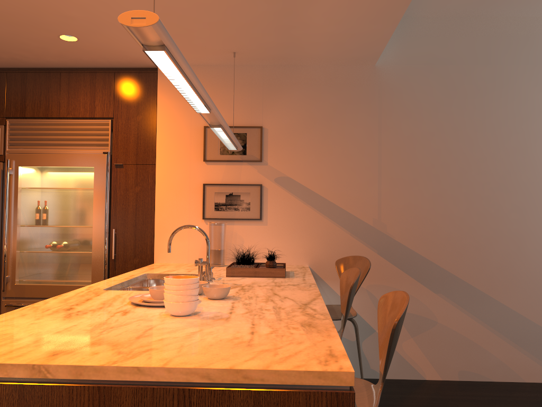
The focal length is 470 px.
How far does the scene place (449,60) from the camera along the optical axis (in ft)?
12.8

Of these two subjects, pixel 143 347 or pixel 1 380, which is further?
pixel 143 347

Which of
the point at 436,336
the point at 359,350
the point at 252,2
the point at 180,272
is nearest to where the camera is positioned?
the point at 252,2

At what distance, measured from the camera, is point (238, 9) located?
291cm

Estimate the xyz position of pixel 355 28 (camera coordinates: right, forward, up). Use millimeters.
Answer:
(575, 3177, 1184)

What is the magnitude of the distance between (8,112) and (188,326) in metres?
3.35

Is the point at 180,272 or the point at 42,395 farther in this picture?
the point at 180,272

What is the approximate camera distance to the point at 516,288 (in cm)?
383

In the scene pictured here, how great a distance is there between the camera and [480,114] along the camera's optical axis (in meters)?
3.88

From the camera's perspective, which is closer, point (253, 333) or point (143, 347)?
point (143, 347)

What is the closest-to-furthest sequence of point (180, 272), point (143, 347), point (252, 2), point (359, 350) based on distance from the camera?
point (143, 347) → point (252, 2) → point (359, 350) → point (180, 272)

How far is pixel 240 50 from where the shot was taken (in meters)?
3.63

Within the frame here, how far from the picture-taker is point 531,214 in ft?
12.6

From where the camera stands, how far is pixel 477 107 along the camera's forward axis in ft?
12.7

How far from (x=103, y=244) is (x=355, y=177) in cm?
220

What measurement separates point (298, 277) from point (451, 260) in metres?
1.51

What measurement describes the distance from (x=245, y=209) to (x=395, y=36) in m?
1.91

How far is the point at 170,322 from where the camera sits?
5.63 feet

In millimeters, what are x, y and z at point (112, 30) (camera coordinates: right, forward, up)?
(-1102, 3263, 1201)

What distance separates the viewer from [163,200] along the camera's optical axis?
13.0ft

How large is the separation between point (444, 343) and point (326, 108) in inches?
85.0

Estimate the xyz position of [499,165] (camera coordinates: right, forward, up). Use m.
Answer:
(1.88, 3.86, 0.31)

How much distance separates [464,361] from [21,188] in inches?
157
